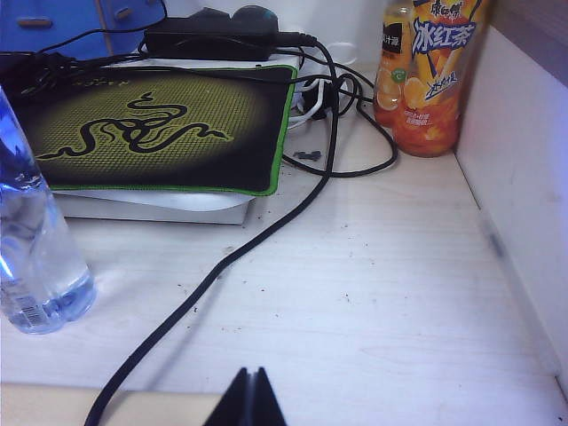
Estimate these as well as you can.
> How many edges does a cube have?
Twelve edges
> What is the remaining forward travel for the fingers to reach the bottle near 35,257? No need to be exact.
12 cm
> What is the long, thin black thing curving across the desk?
It is a black cable.
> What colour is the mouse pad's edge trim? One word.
Green
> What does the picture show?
A pale desktop holds drink bottles, a mouse pad with a snake design, and a tangle of black cables, with a dark gripper tip at the bottom edge.
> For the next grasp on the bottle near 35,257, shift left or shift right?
left
